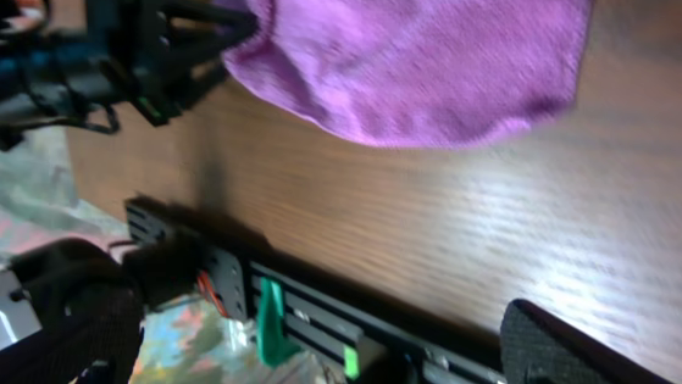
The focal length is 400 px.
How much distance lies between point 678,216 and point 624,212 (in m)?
0.02

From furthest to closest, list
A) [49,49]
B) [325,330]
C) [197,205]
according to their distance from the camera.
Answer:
[197,205] > [325,330] > [49,49]

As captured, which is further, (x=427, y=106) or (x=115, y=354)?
(x=427, y=106)

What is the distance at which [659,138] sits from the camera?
6.20 inches

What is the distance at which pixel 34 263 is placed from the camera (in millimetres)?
308

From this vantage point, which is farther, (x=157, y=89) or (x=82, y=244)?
(x=82, y=244)

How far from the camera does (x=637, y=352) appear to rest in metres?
0.18

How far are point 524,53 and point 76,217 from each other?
46.74 inches

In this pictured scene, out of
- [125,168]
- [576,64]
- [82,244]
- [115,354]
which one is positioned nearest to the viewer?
[115,354]

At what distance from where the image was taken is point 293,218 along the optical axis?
0.32m

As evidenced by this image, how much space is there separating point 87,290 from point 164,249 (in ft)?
0.29

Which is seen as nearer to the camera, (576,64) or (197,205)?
(576,64)

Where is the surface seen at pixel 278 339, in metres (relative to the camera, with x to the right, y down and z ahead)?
(-0.053, 0.125, 0.335)

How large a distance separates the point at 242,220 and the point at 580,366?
0.33 metres

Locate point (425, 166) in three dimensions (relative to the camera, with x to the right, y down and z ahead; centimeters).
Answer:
(4.8, -1.5, 22.9)

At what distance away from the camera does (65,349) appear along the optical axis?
0.217 feet

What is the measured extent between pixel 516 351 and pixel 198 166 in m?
0.38

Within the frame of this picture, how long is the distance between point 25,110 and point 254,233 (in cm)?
19.9

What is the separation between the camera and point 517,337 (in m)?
0.09

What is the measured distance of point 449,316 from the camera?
24.3cm

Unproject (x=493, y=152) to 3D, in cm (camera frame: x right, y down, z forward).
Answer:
(7.6, -2.0, 20.1)

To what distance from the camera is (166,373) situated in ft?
4.42

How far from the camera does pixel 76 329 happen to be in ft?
0.23
